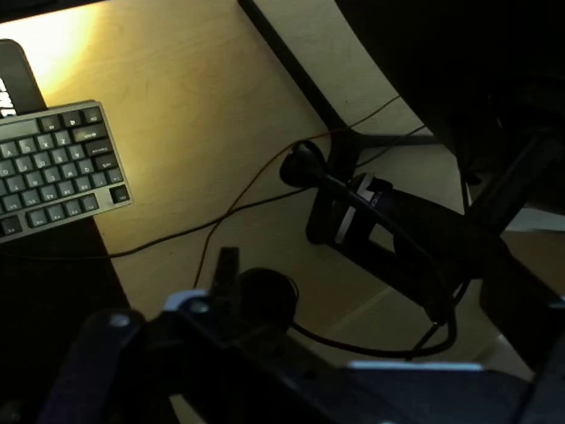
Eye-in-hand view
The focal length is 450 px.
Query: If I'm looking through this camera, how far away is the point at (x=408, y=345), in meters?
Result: Around 0.833m.
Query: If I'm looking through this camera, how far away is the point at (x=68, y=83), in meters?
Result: Around 0.540m.
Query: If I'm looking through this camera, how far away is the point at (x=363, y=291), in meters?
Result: Around 0.787m.
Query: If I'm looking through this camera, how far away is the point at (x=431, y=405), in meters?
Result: Around 0.085m.
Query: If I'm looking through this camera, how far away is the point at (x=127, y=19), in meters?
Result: Around 0.573m.
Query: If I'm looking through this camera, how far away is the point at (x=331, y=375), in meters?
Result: Around 0.083m.
